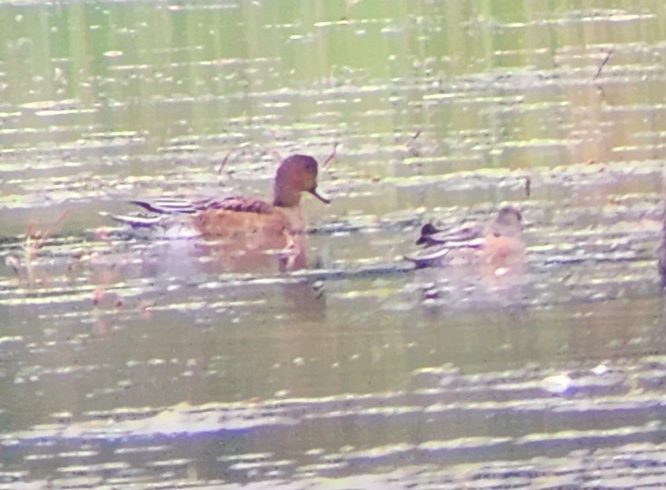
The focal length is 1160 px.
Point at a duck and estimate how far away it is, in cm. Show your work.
Pixel: (243, 211)
Edge pixels: (111, 217), (329, 200)
Size in pixels = sqrt((329 - 111)**2 + (217 - 200)**2) = 219 px
Actual size ~ 43.0 cm
Depth = focal length * actual size / size in pixels = 1160 * 43.0 / 219 = 227.8 cm
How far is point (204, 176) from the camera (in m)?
2.271
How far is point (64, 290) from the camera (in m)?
2.261
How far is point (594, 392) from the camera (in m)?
2.289
